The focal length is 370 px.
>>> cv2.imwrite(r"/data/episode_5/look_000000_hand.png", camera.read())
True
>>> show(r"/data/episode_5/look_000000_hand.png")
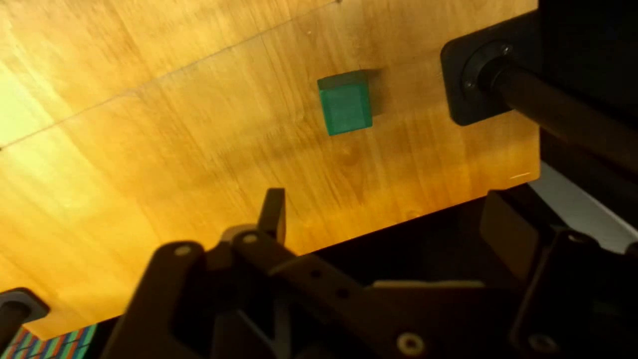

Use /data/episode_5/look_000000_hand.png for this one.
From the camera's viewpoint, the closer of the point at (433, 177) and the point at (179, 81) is the point at (179, 81).
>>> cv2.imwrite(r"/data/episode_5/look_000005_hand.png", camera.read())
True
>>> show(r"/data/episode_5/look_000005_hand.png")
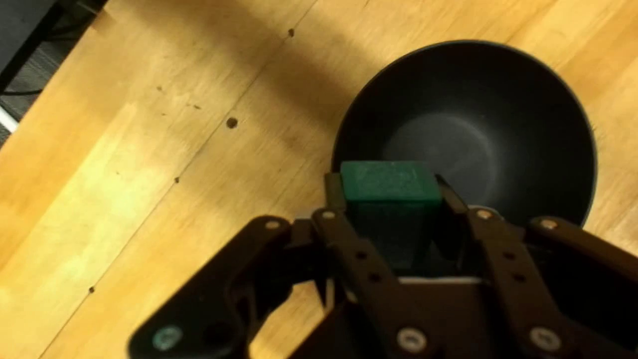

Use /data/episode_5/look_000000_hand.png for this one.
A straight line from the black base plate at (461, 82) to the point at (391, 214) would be 15 cm long.
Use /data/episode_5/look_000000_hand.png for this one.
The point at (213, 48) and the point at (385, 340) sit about 29 cm from each other.
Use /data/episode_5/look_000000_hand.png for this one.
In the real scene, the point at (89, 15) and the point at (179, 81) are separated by 8 cm, point to point.
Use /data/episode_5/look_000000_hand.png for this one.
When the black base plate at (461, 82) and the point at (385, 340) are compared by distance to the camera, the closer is the point at (385, 340).
